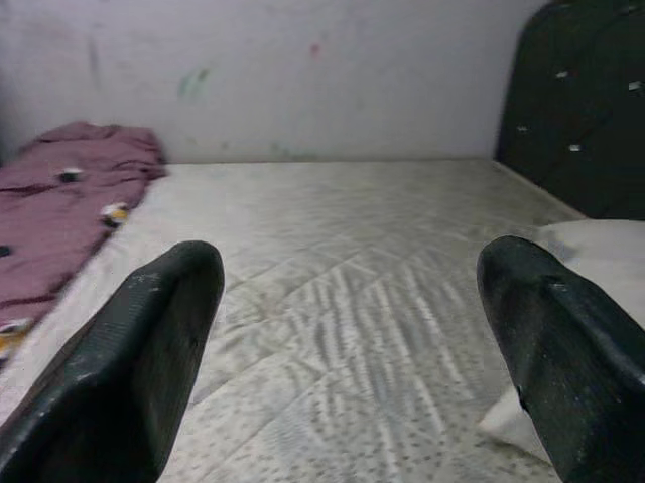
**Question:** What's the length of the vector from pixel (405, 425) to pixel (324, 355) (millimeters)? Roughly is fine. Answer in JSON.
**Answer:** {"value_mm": 164}

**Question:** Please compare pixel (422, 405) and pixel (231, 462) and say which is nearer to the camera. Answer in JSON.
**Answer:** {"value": "pixel (231, 462)"}

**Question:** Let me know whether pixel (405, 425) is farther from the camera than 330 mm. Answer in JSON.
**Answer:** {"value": true}

